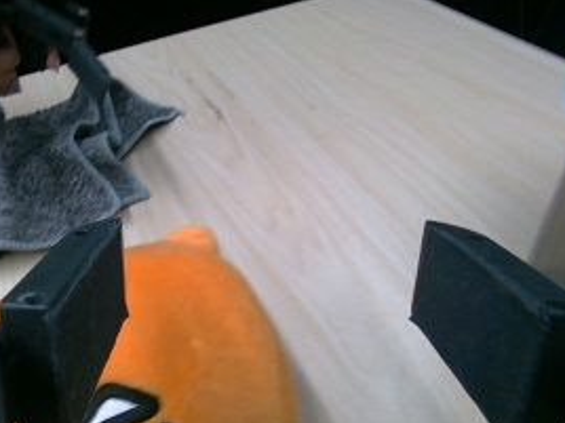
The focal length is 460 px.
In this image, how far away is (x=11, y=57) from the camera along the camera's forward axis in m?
0.303

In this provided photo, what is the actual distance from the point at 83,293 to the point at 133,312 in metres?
0.084

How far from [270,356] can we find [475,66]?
0.429 m

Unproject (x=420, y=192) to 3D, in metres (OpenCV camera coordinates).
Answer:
(0.100, -0.014, 0.353)

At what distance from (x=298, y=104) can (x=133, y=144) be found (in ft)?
0.519

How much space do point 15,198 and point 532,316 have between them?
1.104ft

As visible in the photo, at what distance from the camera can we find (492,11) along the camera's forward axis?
1.570 meters

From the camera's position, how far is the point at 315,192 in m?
0.353

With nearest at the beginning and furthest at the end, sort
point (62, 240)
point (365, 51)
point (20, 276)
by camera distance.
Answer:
1. point (62, 240)
2. point (20, 276)
3. point (365, 51)

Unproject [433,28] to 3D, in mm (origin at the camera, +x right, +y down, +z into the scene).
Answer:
(172, -212, 555)

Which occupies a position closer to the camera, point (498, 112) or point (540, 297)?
point (540, 297)

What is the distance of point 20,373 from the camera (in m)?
0.063

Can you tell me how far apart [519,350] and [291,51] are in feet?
1.597

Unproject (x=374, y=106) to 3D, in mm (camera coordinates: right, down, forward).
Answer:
(83, -97, 436)

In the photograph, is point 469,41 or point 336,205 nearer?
point 336,205

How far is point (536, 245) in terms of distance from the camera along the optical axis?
270 millimetres

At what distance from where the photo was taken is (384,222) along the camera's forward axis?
1.088ft

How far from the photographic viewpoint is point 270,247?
313mm

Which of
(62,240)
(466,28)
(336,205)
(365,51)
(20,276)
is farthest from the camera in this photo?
(466,28)

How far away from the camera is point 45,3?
28.9 cm

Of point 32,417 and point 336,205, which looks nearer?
point 32,417

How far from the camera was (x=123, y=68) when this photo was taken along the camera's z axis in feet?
1.632

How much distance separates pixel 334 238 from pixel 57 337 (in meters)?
0.265
